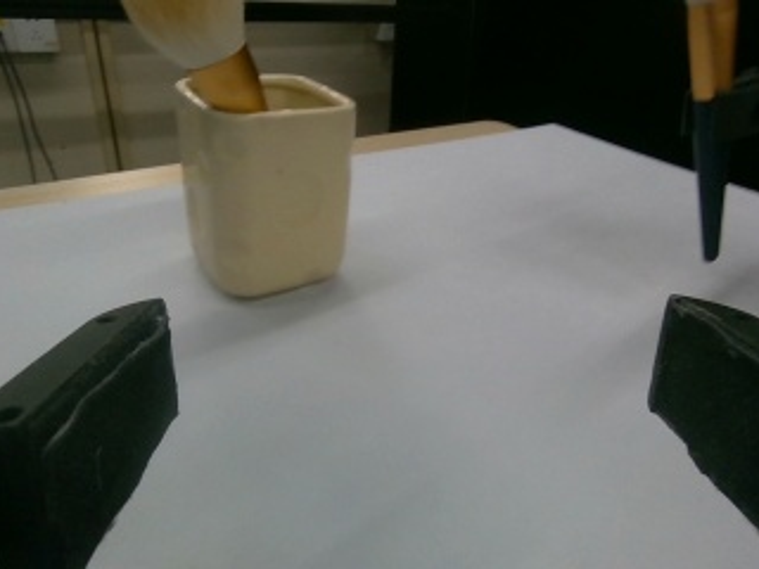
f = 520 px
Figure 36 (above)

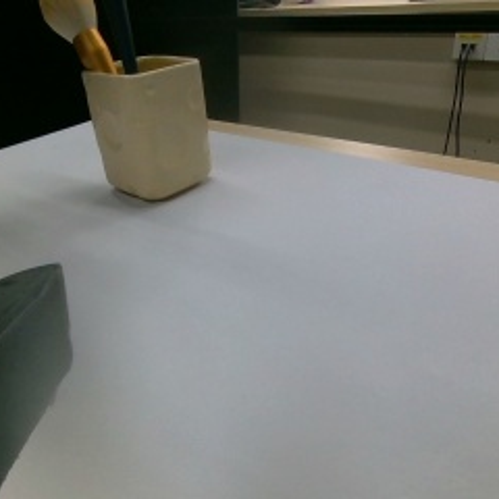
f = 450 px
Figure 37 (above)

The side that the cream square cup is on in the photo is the left.
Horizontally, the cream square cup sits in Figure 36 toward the left.
